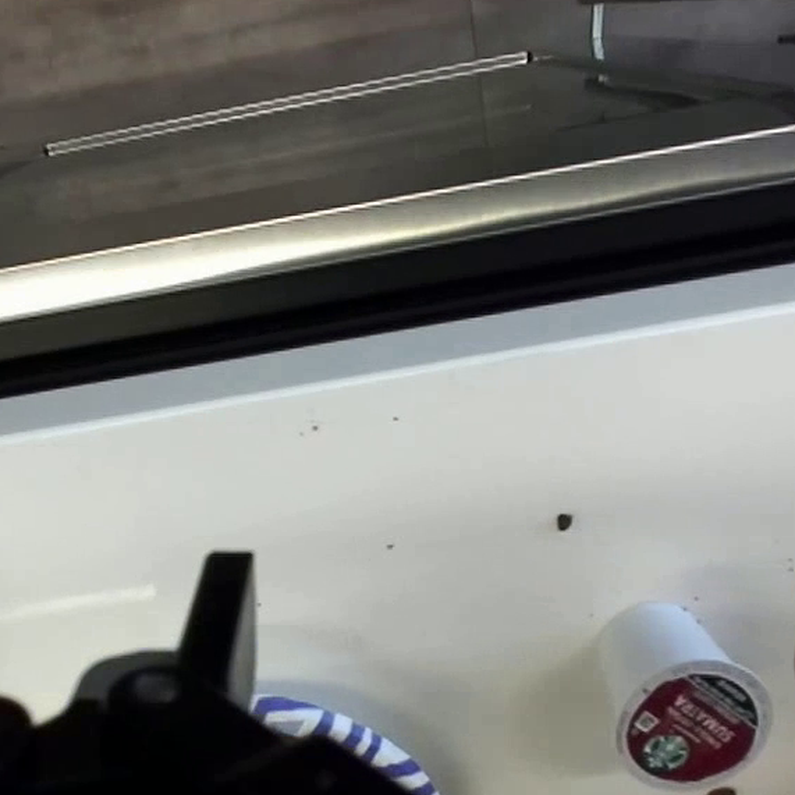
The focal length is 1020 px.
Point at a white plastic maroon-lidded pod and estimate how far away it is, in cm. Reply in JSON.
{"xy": [688, 701], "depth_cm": 31.1}
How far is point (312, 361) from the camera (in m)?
0.329
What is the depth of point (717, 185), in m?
0.337
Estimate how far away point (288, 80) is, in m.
1.058
